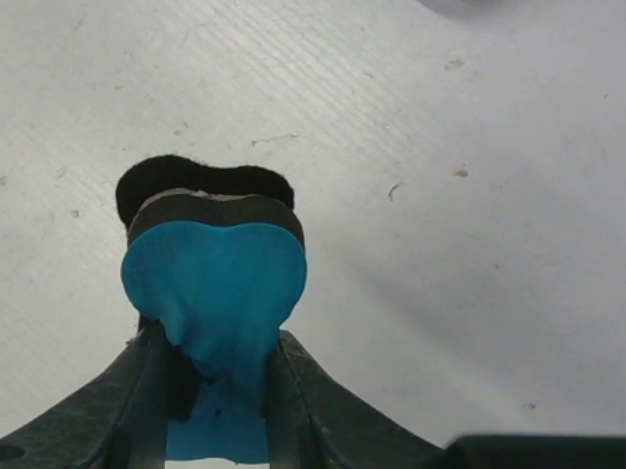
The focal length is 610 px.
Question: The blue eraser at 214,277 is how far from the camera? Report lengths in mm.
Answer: 116 millimeters

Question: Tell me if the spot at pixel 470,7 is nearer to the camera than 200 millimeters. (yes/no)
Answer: no

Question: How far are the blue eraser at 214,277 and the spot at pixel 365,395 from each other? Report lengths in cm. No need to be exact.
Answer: 18 centimeters

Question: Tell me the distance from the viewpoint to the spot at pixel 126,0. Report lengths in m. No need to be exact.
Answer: 0.28 meters

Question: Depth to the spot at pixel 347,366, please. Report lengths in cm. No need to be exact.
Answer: 28 centimeters

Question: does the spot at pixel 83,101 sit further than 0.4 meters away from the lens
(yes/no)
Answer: no

